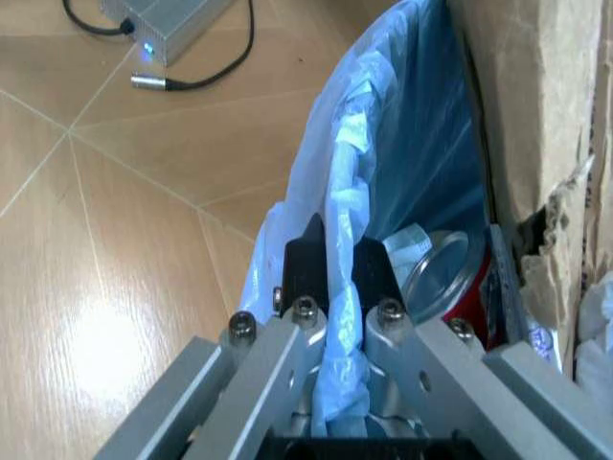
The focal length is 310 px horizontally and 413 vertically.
Estimate the camera's range to the spot at pixel [90, 197]. Roughly is fine. ~42 centimetres
Let me know the depth of the spot at pixel [170, 74]. Roughly is fine. ~53 centimetres
How far away does the spot at pixel [89, 21] sit from the point where this was shot? Roughly is fine. ~51 centimetres
Depth reading at the spot at pixel [56, 415]? Roughly is fine. ~34 centimetres
